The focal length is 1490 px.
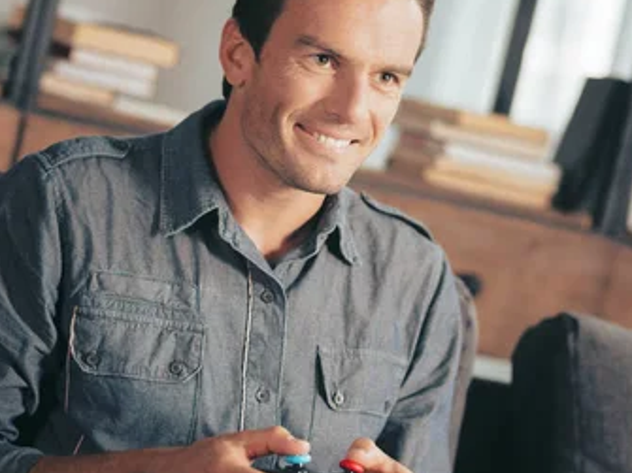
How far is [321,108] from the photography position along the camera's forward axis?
1401mm

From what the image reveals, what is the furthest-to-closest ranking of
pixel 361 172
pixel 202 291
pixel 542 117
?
pixel 542 117 → pixel 361 172 → pixel 202 291

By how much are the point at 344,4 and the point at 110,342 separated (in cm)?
39

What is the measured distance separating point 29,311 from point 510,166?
1510mm

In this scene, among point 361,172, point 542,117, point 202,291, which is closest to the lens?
point 202,291

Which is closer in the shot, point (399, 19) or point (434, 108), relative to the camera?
point (399, 19)

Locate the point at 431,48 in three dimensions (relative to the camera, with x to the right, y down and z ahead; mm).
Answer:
(277, -453, 3586)

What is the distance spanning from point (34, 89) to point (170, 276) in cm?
110

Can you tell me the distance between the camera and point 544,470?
5.03ft

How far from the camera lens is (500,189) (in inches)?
104

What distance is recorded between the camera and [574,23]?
3585mm

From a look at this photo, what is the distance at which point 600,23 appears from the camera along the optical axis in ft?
11.8

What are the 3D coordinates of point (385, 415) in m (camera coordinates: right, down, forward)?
(0.07, 0.17, 1.43)

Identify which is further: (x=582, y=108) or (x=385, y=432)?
(x=582, y=108)

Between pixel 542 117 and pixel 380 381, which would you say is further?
pixel 542 117

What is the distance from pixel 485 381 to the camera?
1687 mm

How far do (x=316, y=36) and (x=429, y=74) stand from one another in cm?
221

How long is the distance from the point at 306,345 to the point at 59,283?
0.24 meters

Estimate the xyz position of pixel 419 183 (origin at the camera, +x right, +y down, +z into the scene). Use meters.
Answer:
(0.18, -0.09, 2.61)

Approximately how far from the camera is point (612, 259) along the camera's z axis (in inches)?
105

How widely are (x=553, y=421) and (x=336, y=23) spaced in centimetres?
48

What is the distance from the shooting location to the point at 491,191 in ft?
8.68

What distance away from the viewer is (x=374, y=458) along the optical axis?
4.04 feet
